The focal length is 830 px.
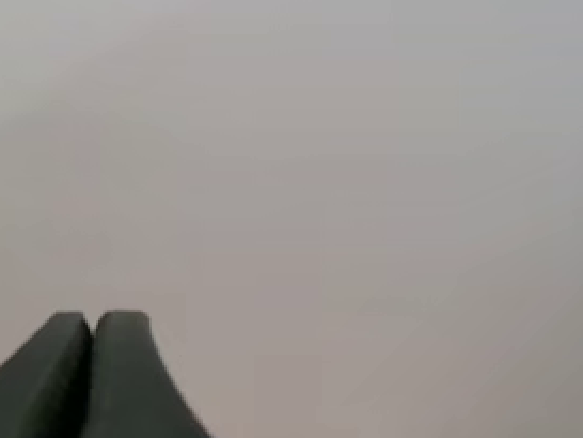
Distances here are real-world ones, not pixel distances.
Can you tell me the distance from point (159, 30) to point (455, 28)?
0.174 m

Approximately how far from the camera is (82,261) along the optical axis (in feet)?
1.718

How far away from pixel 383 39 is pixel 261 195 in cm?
12.0

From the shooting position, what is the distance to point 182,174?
0.507 meters

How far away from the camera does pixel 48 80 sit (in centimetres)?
47.5

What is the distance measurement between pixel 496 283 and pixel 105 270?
0.251 metres

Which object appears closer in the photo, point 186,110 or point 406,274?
point 186,110

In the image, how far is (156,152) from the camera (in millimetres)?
500

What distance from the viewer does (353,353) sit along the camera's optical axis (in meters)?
0.567

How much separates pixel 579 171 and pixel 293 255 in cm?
18.4

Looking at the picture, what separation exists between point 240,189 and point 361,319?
12.1 cm

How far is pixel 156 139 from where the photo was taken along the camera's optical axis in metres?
0.497

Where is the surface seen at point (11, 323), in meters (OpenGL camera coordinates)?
(-0.183, -0.069, -0.536)

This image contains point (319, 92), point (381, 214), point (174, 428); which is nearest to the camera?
point (174, 428)

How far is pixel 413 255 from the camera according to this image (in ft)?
1.788

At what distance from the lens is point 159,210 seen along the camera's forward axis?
1.691 ft

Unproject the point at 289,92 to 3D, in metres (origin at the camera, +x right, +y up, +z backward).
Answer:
(-0.002, 0.076, -0.494)

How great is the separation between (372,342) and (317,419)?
68 mm

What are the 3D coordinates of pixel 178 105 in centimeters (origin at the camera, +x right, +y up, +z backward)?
(-6.8, 6.8, -49.0)

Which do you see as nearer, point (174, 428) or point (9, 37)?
point (174, 428)

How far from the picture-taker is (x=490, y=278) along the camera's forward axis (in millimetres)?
556

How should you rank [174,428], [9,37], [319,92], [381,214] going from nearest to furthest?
[174,428]
[9,37]
[319,92]
[381,214]

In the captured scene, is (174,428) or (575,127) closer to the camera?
(174,428)
